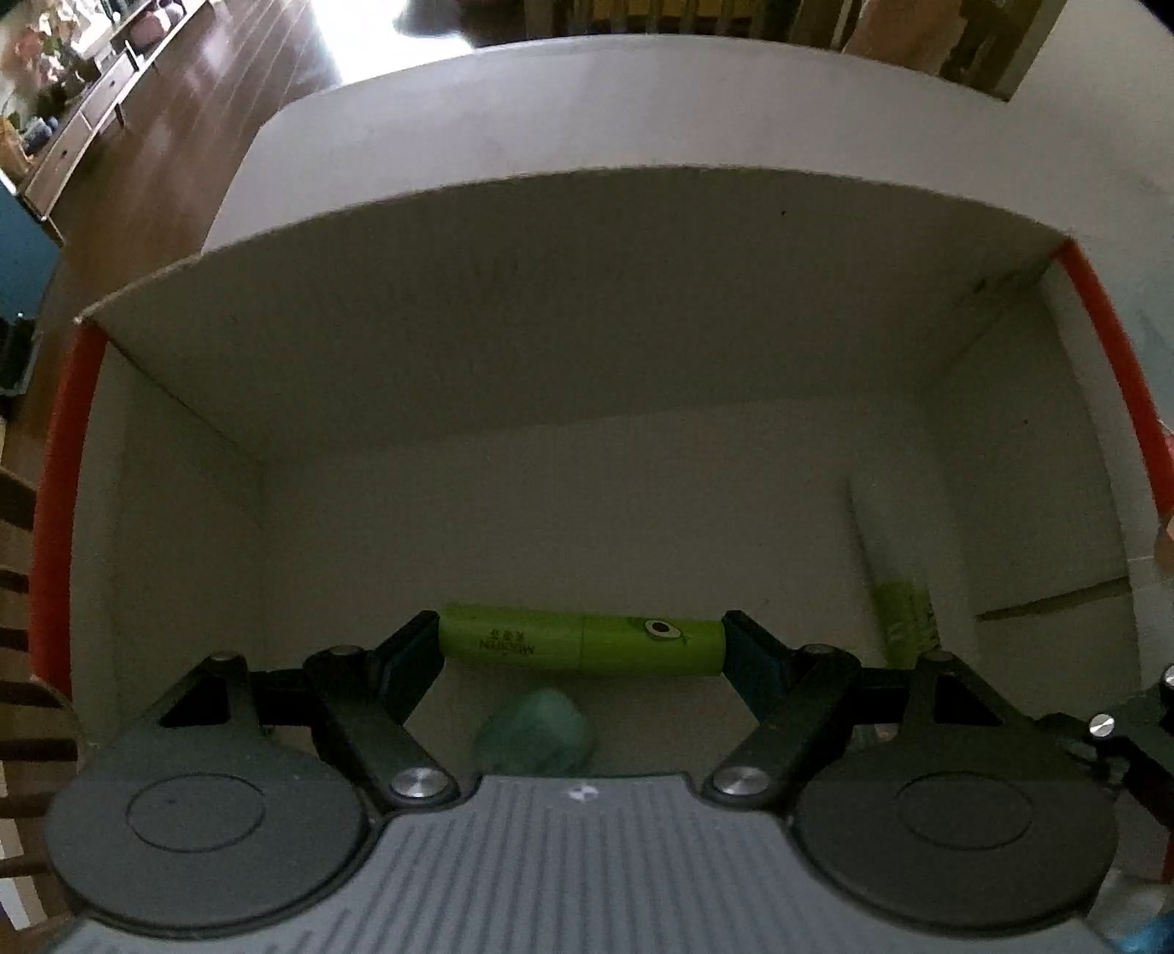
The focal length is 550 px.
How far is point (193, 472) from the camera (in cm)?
14.0
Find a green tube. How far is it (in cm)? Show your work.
Pixel: (475, 634)
Edge pixels: (580, 671), (583, 615)
Apparent span = sqrt((583 - 580)^2 + (671 - 615)^2) = 56 px
Actual span ≈ 1.5 cm
Distance from the camera = focal length * actual span / apparent span = 550 * 1.5 / 56 = 14.7 cm
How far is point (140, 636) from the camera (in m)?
0.10
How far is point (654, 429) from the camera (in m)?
0.19
